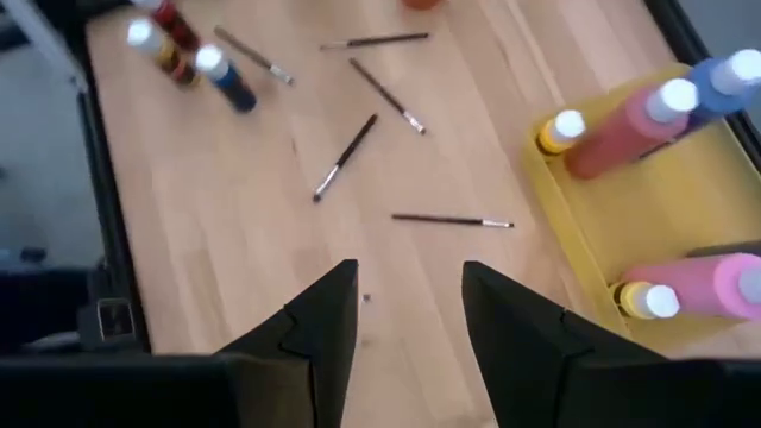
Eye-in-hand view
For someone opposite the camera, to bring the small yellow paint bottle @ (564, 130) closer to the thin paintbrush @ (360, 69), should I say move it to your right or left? Right.
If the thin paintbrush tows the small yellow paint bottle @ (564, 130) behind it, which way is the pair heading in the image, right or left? Left.
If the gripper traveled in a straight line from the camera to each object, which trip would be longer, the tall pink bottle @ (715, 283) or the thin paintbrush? The thin paintbrush.
